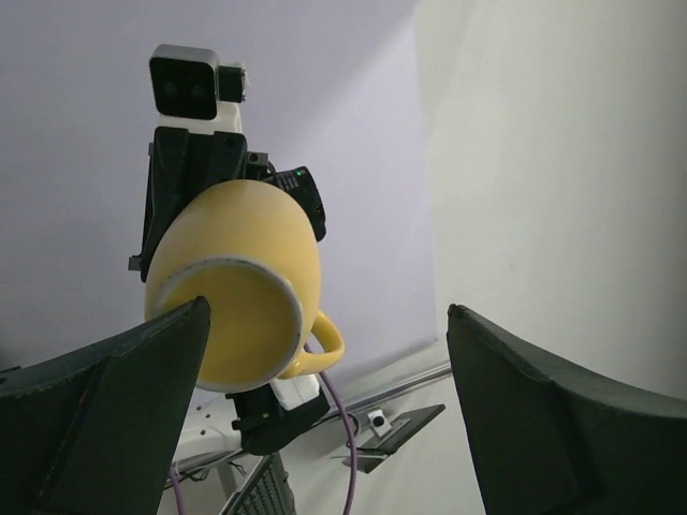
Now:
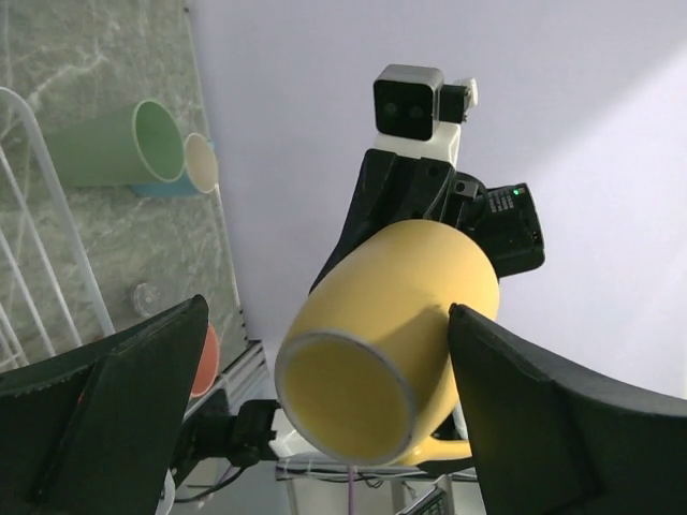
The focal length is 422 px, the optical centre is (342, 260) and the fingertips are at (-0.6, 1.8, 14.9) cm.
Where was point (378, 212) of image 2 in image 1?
[182, 186]
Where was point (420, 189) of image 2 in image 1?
[220, 159]
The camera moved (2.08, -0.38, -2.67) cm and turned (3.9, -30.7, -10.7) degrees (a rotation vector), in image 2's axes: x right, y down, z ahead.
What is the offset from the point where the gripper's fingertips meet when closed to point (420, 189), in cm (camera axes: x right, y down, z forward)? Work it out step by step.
Match in image 1: (220, 159)
Lens distortion: small
Without the rotation = (220, 159) rotated by (-3.9, 30.7, 10.7) degrees = (469, 190)
Parallax in x = 469 - 420 = 49 px
Pixels from centre = 469 - 342 = 127 px
Depth = (focal length * move right - pixels from centre * move ahead) / parallax = (422 * 2.08 - 127 * (-2.67)) / 49 = (877.76 - (-339.09)) / 49 = 1216.85 / 49 = 24.8 cm
Right of the camera = (x - centre x) * depth / focal length = (420 - 342) * 24.8 / 422 = 4.6 cm
Down from the camera = (y - centre y) * depth / focal length = (189 - 260) * 24.8 / 422 = -4.2 cm
From the fingertips = (right, down, depth) - fingertips = (4.6, -4.2, 24.8) - (-0.6, 1.8, 14.9) = (5.2, -6.0, 9.9) cm
If I closed now, would that point be between the fingertips? no
